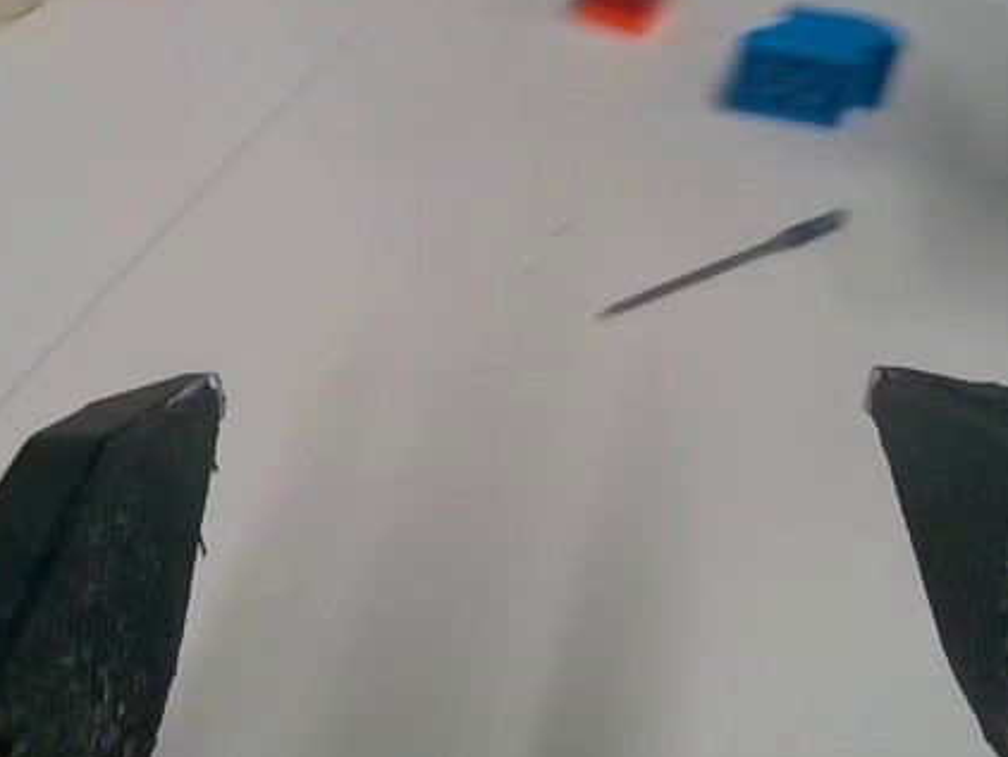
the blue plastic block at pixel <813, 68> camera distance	35.6 cm.
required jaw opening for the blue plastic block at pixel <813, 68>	6.2 cm.
